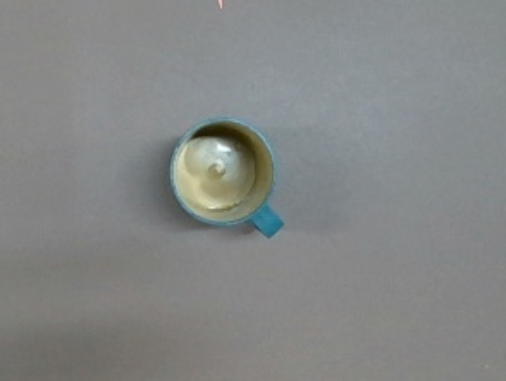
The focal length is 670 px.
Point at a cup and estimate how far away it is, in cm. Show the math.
Location: (221, 164)
Endpoints: (215, 118), (229, 225)
Apparent size = sqrt((229 - 215)^2 + (225 - 118)^2) = 108 px
Physical size ≈ 9.2 cm
Distance from the camera = focal length * physical size / apparent size = 670 * 9.2 / 108 = 57.1 cm
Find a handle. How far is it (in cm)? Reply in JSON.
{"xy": [267, 221], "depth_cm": 57.7}
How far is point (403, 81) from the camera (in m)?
0.592
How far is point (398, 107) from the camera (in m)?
0.593
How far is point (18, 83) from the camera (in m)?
0.597
